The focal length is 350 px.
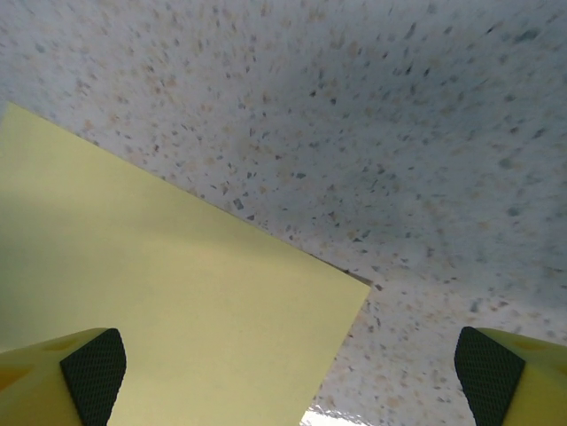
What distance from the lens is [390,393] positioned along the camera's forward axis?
134mm

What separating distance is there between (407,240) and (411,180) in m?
0.022

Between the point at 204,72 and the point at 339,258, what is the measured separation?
0.095 meters

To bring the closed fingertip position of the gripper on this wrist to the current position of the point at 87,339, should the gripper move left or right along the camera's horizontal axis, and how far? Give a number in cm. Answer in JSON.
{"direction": "left", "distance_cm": 4.8}

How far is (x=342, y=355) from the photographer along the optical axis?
0.137m

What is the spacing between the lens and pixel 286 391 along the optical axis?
142mm

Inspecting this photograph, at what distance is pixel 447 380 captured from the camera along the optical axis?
5.08 inches

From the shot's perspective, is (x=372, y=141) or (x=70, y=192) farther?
(x=70, y=192)

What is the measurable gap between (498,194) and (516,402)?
7.6 centimetres

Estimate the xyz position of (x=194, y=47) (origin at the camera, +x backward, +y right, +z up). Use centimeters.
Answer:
(-14.5, -3.8, 7.1)

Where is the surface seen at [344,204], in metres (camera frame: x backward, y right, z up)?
(-0.135, 0.023, 0.005)

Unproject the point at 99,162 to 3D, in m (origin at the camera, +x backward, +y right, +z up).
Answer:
(-0.157, -0.084, 0.024)

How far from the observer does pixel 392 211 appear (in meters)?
0.131

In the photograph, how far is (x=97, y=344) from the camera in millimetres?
82

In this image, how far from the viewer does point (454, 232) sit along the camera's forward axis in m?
0.127

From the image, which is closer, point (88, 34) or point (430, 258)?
point (430, 258)

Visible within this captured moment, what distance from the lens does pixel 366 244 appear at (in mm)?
133

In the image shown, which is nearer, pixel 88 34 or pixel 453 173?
pixel 453 173

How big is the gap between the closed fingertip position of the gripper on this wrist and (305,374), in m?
0.056

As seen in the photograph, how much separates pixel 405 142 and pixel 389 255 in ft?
0.140

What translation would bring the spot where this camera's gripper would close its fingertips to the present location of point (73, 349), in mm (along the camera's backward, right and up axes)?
(17, -48, 5)

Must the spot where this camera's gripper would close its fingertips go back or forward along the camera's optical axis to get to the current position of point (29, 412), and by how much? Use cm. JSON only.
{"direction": "back", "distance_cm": 3.2}

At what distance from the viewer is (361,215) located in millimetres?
133

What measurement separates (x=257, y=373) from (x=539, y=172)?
0.431 feet
